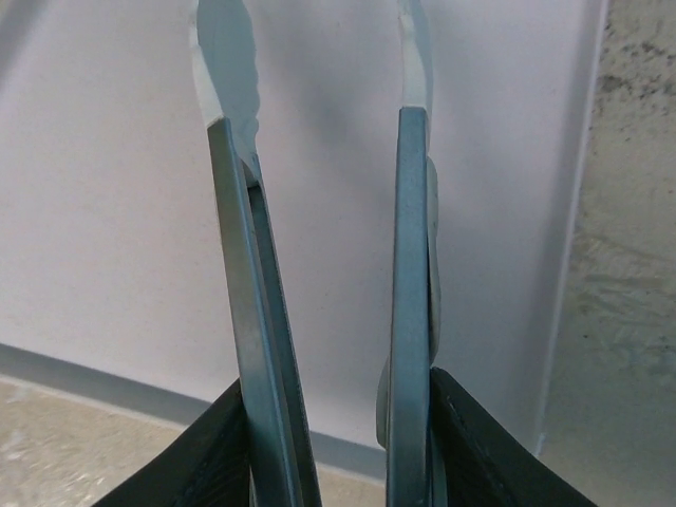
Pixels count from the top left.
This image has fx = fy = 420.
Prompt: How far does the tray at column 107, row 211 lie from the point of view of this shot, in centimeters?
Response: From the lens, the tray at column 107, row 211 is about 17.7 centimeters away.

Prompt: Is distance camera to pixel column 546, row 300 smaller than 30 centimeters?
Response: yes

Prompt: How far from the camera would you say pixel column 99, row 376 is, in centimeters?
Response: The range from the camera to pixel column 99, row 376 is 16.4 centimeters.

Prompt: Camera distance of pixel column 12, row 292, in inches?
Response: Pixel column 12, row 292 is at a depth of 6.6 inches.

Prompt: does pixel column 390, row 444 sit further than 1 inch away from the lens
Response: yes

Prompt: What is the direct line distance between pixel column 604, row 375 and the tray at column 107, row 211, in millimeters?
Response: Measured in 3D, the distance from pixel column 604, row 375 to the tray at column 107, row 211 is 233 millimeters.

